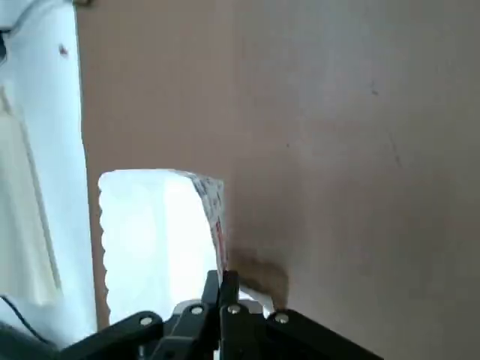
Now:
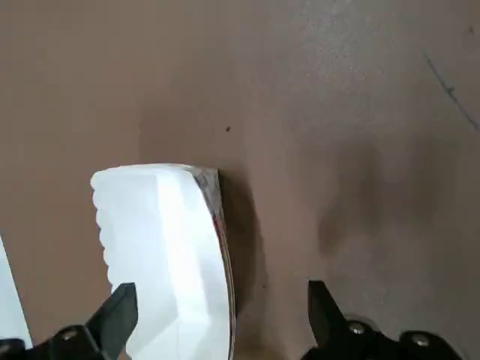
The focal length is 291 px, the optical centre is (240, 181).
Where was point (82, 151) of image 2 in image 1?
[184, 133]
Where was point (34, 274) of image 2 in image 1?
hidden
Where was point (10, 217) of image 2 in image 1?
[103, 162]
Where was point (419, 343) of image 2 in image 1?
on the gripper
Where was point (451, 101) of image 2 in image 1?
[399, 162]
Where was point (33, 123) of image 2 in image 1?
[148, 105]
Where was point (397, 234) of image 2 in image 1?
[363, 216]
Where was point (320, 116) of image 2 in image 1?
[341, 153]
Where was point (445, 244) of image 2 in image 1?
[382, 224]
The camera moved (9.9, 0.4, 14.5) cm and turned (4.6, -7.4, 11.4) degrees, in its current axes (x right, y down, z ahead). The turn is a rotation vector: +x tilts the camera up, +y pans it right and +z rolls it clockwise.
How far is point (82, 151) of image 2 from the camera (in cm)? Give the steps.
In image 1: (184, 133)
Lens distortion: small
With the camera's turn undone = (184, 133) rotated by (-4.6, 7.4, -11.4) degrees = (216, 165)
Parallax in x = 216 - 82 = 134 px
Pixels from centre = 216 - 240 = -24 px
Depth = (focal length · move right - pixels from centre · move ahead) / parallax = (291 · 9.9 - (-24) · 14.5) / 134 = (2880.9 - (-348)) / 134 = 3228.9 / 134 = 24.1 cm
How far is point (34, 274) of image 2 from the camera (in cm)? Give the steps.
In image 1: hidden, so can't triangulate
Estimated depth ≈ 30.9 cm
